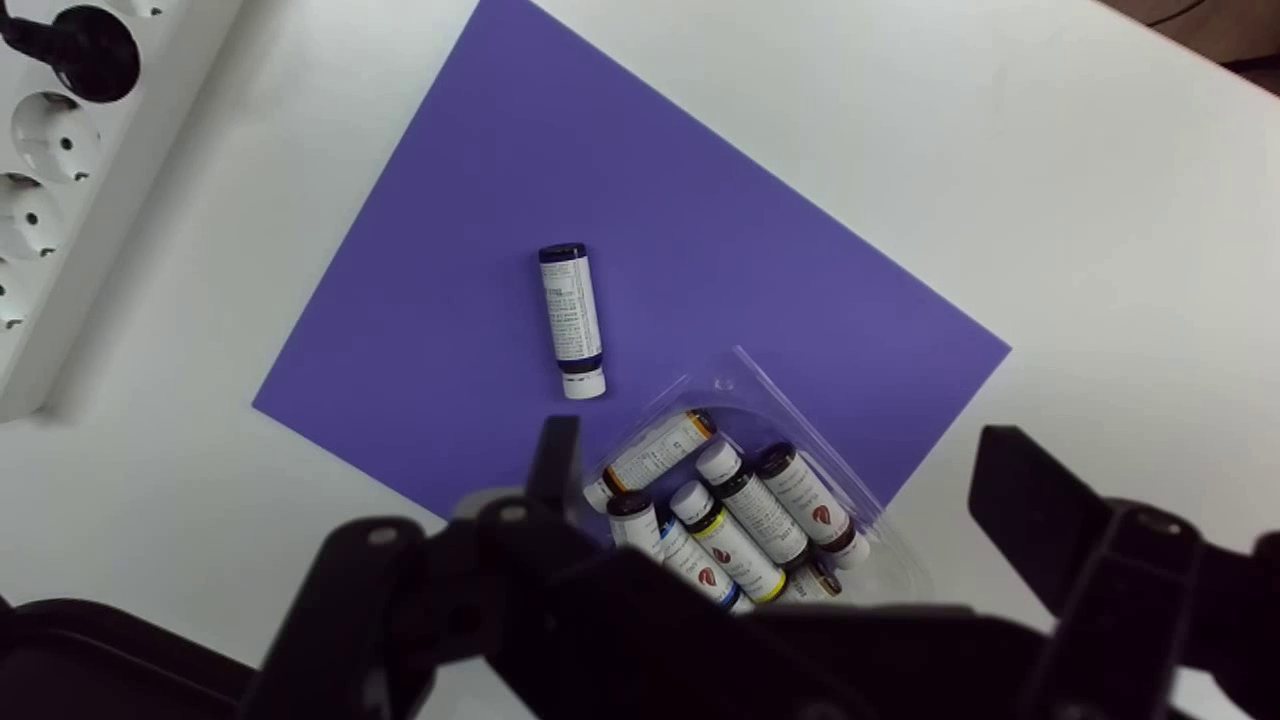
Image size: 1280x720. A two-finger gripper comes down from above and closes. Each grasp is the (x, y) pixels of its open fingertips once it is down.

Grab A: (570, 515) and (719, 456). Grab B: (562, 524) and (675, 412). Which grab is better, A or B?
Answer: A

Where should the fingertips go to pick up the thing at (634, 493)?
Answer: [[600, 521], [718, 411]]

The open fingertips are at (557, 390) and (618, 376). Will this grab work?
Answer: Yes

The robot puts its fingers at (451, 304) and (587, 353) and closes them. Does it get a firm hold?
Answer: No

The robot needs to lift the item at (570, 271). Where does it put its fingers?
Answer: [[533, 323], [618, 311]]

